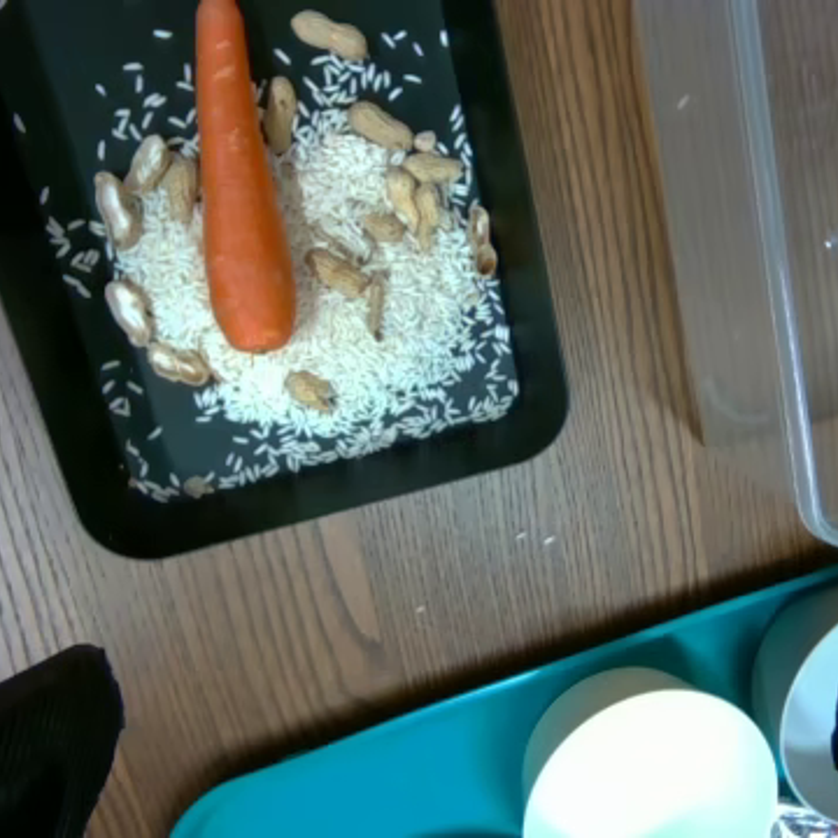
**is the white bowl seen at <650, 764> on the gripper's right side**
yes

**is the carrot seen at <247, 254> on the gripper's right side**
no

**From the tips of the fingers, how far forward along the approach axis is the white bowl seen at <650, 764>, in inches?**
about 6.6 inches

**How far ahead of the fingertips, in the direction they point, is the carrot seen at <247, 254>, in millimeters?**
about 196 millimeters

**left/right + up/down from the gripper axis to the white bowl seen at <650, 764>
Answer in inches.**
right: 3.1 inches / down: 8.6 inches

